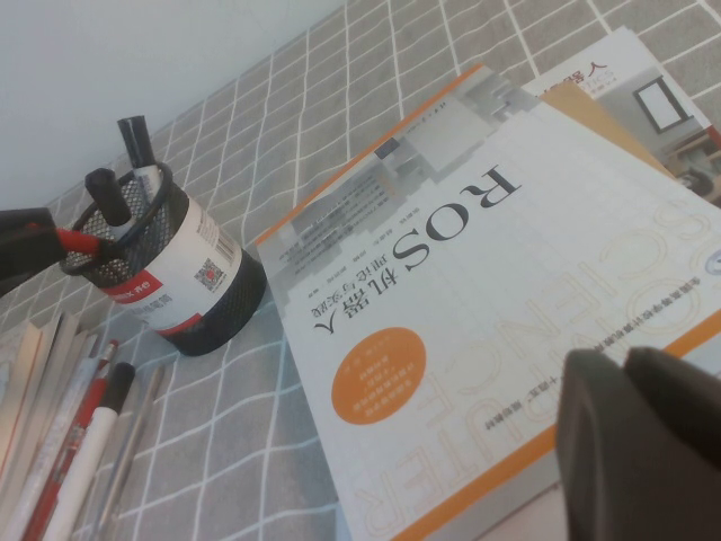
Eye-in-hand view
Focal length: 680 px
red pen (x, y): (x=71, y=239)
camera range to the spot at pixel (x=295, y=277) (inches): 15.6
